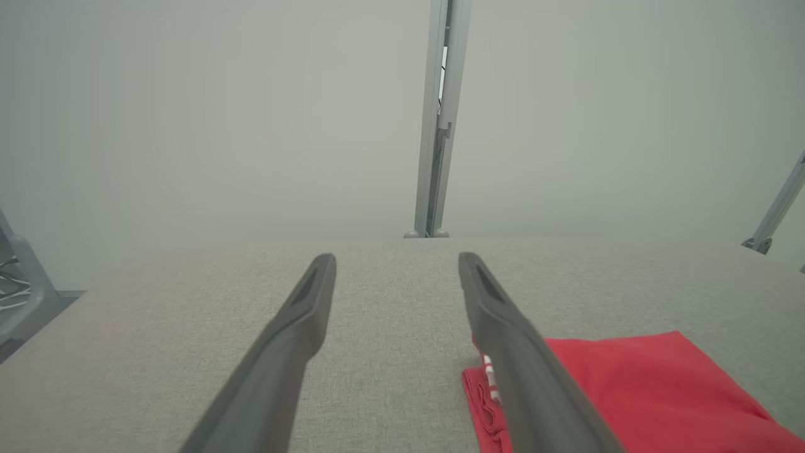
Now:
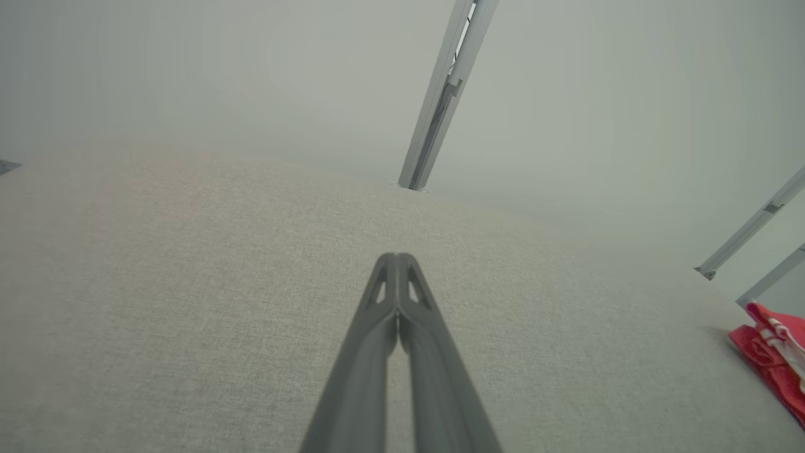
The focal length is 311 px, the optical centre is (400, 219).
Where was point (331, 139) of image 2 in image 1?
[343, 205]
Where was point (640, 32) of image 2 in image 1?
[610, 32]
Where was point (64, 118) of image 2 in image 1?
[103, 243]
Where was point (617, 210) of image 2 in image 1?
[644, 203]
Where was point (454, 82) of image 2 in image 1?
[444, 126]
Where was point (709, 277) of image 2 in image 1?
[765, 247]
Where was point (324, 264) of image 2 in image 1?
[355, 344]
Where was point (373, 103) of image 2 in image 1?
[374, 163]
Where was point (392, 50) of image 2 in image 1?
[380, 113]
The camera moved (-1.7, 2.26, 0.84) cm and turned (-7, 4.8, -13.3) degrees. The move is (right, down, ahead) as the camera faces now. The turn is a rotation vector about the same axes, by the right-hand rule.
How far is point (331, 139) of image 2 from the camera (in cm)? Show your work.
Match in image 1: (343, 205)
Lens distortion: small
Corrected for the turn = (343, 205) rotated by (7, -4.8, 13.3) degrees = (324, 150)
Shift in y = 150 − 139 = 11 px
Pixels from centre = 150 − 219 = -69 px
Depth = (focal length × move down − pixels from centre × move ahead) ÷ shift = (311 × 2.26 − (-69) × 0.84) ÷ 11 = (702.86 − (-57.96)) ÷ 11 = 760.82 ÷ 11 = 69.2 cm
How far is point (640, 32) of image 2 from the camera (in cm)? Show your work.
Match in image 1: (610, 32)
Lens distortion: too large to triangulate
Estimated depth ≈ 57.5 cm
